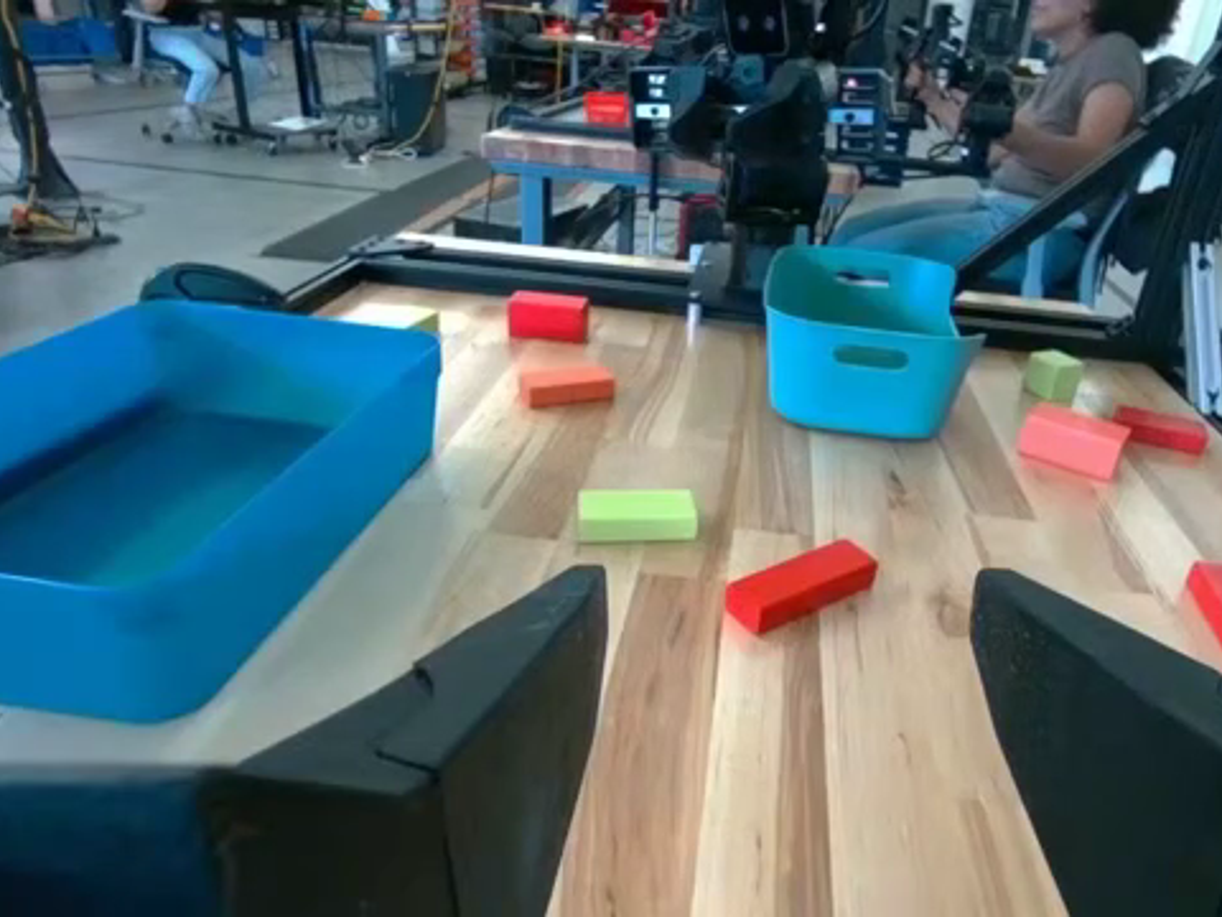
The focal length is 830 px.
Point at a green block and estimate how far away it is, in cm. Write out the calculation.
Position in the image: (619, 513)
Edges: (579, 515), (696, 515)
Size in pixels = 696 - 579 = 117 px
True size: about 6.0 cm
Depth = focal length * true size / size in pixels = 830 * 6.0 / 117 = 42.6 cm
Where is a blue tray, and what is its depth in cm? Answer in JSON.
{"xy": [161, 459], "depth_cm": 45.1}
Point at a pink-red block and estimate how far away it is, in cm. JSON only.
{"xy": [813, 582], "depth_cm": 38.5}
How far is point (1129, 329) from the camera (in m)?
0.739
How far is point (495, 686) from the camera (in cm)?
7.1
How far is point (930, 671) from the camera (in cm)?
35.9
